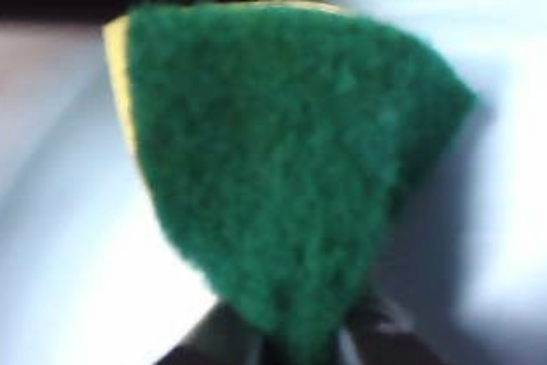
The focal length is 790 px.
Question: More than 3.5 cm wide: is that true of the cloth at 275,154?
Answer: Yes.

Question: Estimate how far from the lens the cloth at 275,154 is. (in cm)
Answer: 11.8 cm.

